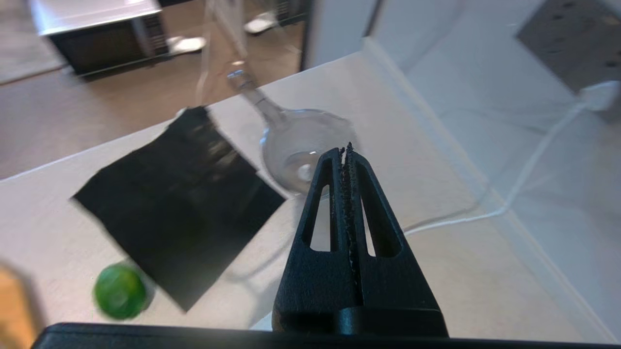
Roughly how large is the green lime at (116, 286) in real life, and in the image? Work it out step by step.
Real span ≈ 7.8 cm
Opposite edges: (107, 266), (131, 317)
Span in pixels = √((131 − 107)² + (317 − 266)²) = 56 px
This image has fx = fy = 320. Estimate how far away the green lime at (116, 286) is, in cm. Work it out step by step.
Distance from the camera = focal length × real span / span in pixels = 320 × 7.8 / 56 = 44.6 cm
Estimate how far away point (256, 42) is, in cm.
181.0
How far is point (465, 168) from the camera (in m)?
0.65
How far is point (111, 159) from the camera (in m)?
0.54
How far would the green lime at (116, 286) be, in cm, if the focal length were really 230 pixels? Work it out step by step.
Distance from the camera = focal length × real span / span in pixels = 230 × 7.8 / 56 = 32.0 cm
